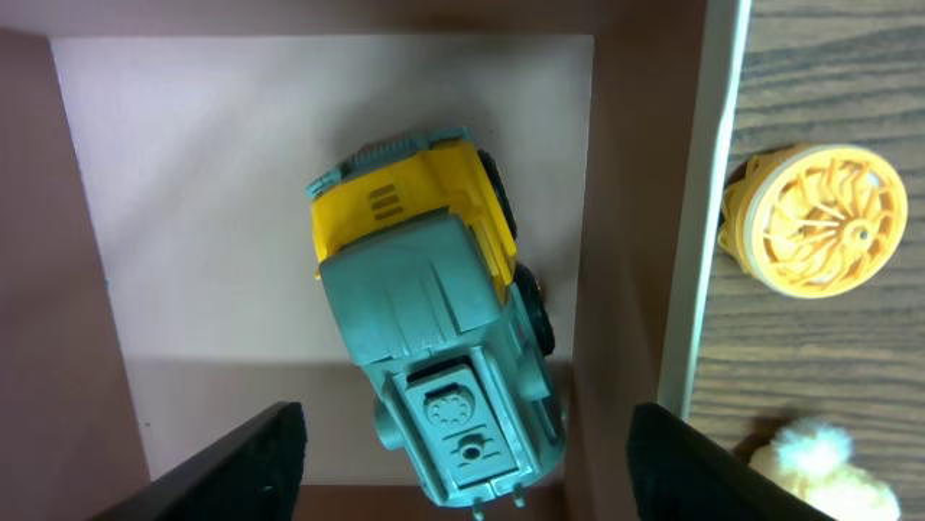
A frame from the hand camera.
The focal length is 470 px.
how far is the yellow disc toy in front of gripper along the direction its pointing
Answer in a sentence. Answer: That'd be 7.6cm.
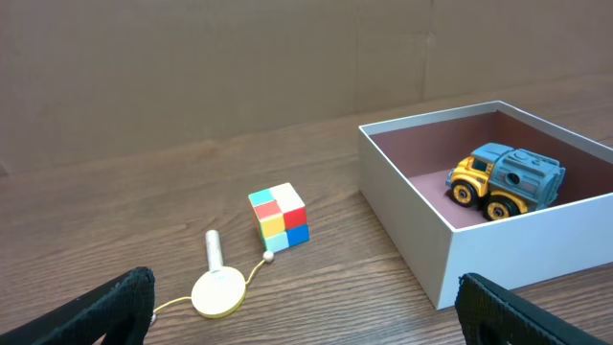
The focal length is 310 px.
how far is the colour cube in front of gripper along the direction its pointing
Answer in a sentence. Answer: That'd be 20.6cm.
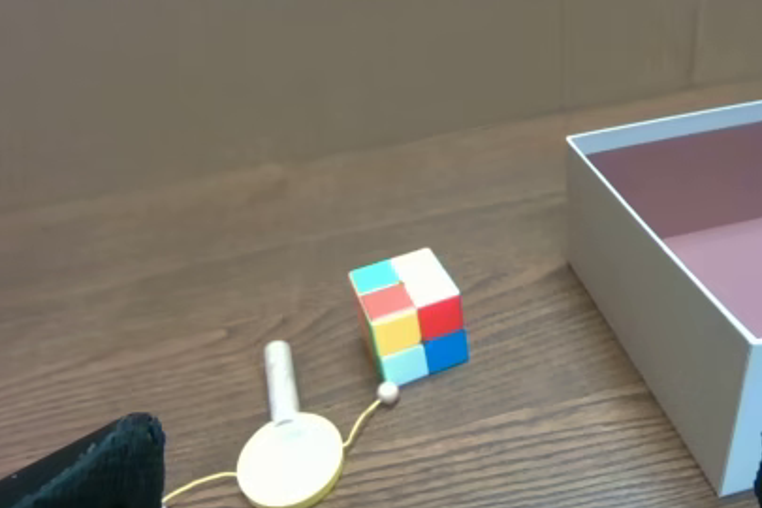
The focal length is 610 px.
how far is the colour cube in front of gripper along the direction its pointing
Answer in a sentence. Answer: That'd be 20.6cm.
